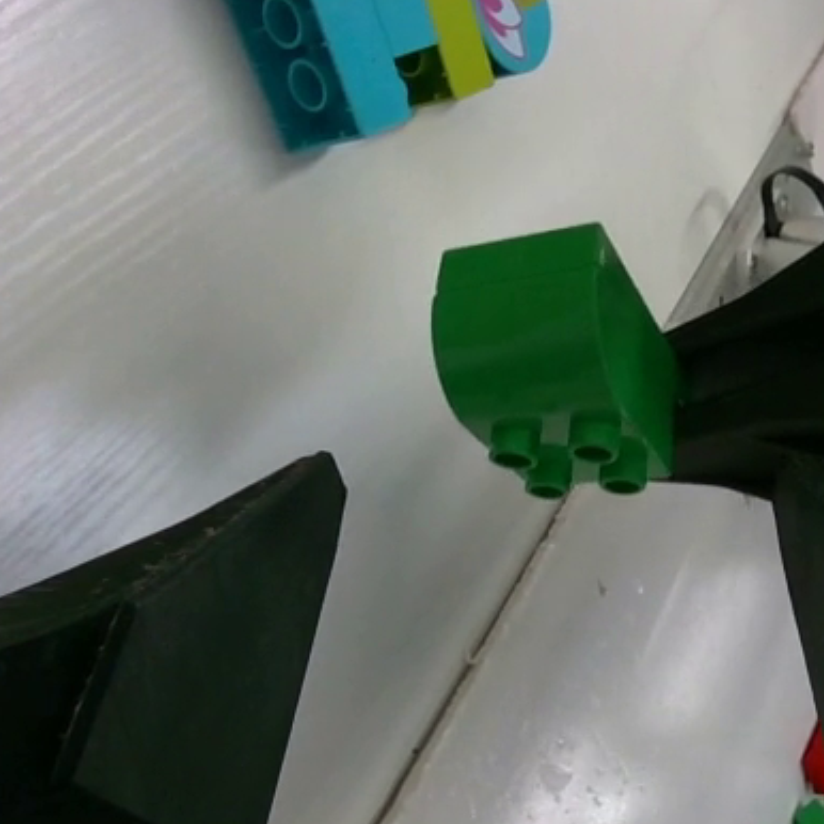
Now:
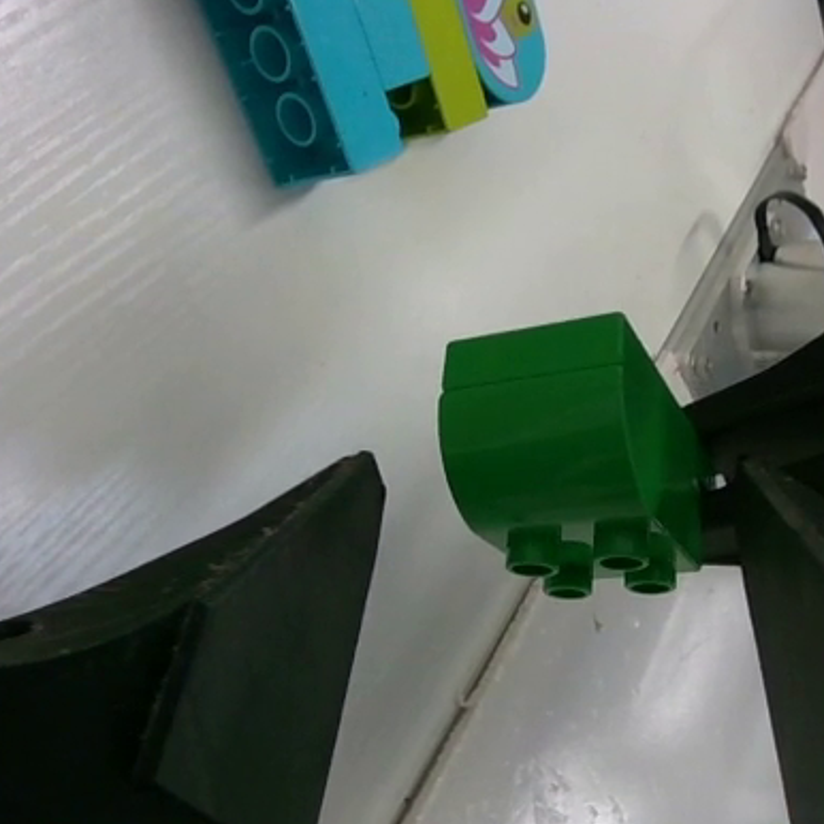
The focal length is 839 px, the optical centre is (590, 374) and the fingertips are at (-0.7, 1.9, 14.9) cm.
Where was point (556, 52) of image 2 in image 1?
[564, 26]
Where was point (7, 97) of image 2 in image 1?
[31, 59]
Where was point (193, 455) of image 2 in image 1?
[210, 410]
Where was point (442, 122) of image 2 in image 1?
[449, 90]
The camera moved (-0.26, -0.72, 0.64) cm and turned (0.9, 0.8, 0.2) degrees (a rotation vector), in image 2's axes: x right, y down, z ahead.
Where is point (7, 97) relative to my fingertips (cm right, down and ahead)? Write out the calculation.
Match in image 1: (31, 59)
Lens distortion: small
Corrected for the turn = (31, 59) rotated by (-0.9, -0.8, -0.2) degrees = (16, 73)
Parallax in y = 73 - 97 = -24 px
Pixels from centre = 73 - 374 = -301 px
Depth = (focal length * move down - pixels from centre * move ahead) / parallax = (839 * (-0.72) - (-301) * 0.64) / (-24) = (-604.08 - (-192.64)) / (-24) = -411.44 / (-24) = 17.1 cm
Right of the camera ≈ -12.1 cm
Down from the camera ≈ -5.7 cm
From the fingertips = (right, down, depth) - fingertips = (-12.1, -5.7, 17.1) - (-0.7, 1.9, 14.9) = (-11.4, -7.6, 2.2) cm
Between the fingers? no
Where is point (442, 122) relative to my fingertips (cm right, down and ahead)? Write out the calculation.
Match in image 1: (449, 90)
Lens distortion: small
Corrected for the turn = (449, 90) rotated by (-0.9, -0.8, -0.2) degrees = (437, 104)
Parallax in y = 104 - 122 = -18 px
Pixels from centre = 104 - 374 = -270 px
Depth = (focal length * move down - pixels from centre * move ahead) / parallax = (839 * (-0.72) - (-270) * 0.64) / (-18) = (-604.08 - (-172.8)) / (-18) = -431.28 / (-18) = 24.0 cm
Right of the camera = (x - centre x) * depth / focal length = (442 - 590) * 24.0 / 839 = -4.2 cm
Down from the camera = (y - centre y) * depth / focal length = (122 - 374) * 24.0 / 839 = -7.2 cm
From the fingertips = (right, down, depth) - fingertips = (-4.2, -7.2, 24.0) - (-0.7, 1.9, 14.9) = (-3.5, -9.1, 9.1) cm
Between the fingers? no
